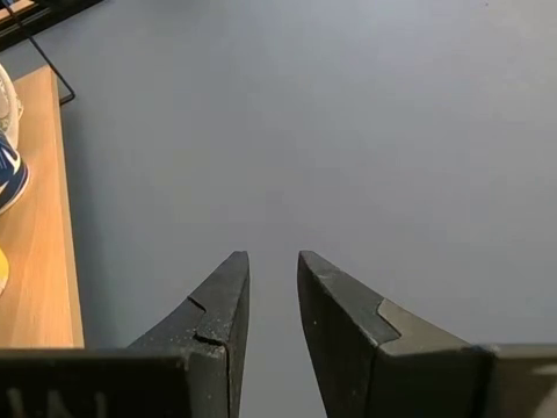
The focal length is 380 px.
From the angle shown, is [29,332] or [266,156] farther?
[266,156]

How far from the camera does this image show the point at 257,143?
33.8cm

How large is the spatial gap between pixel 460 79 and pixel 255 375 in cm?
28.1

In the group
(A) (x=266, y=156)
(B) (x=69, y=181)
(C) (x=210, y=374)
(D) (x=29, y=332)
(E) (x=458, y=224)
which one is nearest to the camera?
(C) (x=210, y=374)

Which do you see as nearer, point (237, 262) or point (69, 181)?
point (237, 262)

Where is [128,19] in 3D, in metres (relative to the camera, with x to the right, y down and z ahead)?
(-0.227, -0.287, 0.550)

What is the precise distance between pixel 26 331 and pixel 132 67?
359 millimetres

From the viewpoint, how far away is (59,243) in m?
0.248

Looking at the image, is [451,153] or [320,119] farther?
[320,119]

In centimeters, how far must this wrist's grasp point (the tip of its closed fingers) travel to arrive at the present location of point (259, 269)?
16.2

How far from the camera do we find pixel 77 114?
1.438ft

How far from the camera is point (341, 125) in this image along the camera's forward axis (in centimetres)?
32.6

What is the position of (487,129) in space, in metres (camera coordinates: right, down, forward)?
(0.153, -0.059, 0.290)

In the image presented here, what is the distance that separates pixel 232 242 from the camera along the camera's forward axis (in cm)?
28.7

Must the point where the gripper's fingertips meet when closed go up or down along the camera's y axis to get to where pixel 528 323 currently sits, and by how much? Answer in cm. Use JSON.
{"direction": "down", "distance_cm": 4.3}

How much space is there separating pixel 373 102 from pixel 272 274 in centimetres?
17.6

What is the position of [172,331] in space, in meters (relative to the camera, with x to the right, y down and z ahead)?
(-0.018, 0.020, 0.061)

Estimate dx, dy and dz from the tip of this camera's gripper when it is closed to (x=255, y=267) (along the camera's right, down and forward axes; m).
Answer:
(-0.018, 0.023, 0.161)

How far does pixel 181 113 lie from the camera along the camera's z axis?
1.279ft

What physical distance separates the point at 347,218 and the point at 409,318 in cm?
20.6

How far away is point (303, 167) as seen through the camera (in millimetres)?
311

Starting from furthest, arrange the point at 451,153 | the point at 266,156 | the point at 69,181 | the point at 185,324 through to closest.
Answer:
1. the point at 69,181
2. the point at 266,156
3. the point at 451,153
4. the point at 185,324

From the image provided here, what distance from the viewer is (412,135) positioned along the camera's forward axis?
303 mm

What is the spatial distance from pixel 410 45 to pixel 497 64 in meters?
0.076

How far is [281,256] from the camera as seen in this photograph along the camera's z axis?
0.888 ft

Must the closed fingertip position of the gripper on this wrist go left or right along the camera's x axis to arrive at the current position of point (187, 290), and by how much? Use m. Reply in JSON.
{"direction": "left", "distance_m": 0.068}
